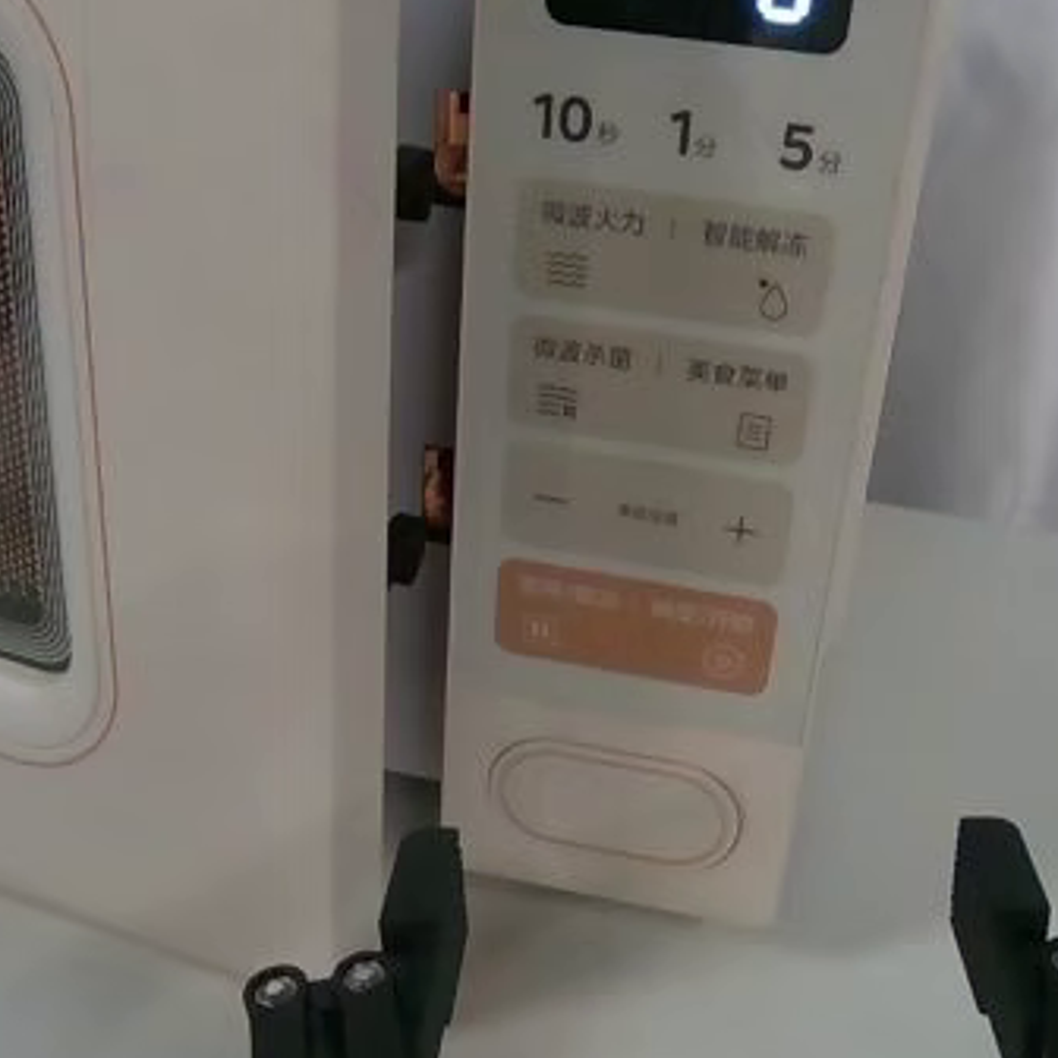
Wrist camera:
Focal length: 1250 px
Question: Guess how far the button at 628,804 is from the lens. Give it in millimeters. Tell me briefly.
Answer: Approximately 280 mm.

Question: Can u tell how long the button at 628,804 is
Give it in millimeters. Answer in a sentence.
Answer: It comes to about 56 mm.

